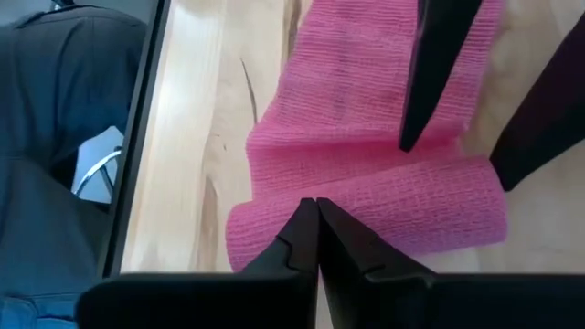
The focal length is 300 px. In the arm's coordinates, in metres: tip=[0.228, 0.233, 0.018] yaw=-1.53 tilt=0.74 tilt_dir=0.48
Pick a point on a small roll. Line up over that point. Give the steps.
Small roll: at (430, 204)
Where the gripper would land: (336, 220)
Gap right in the image ≈ 0.038 m
Gap up in the image ≈ 0.001 m
Image right, in the arm's axes = (cos(yaw), sin(yaw)) = (cos(-1.53), sin(-1.53)) = (0.041, -0.999)
Image up, in the arm's axes = (-sin(yaw), cos(yaw)) = (0.999, 0.041)
Move = gap right × image right + gap up × image up = 0.038 × (0.041, -0.999) + 0.001 × (0.999, 0.041) = (0.003, -0.038) m
New position = tip + move = (0.228, 0.233) + (0.003, -0.038) = (0.231, 0.195) m
Length of the move = √(0.003² + (-0.038)²) = 0.038 m
Lined up to begin with (within 0.02 m)? 0.038 ≥ 0.02, so no
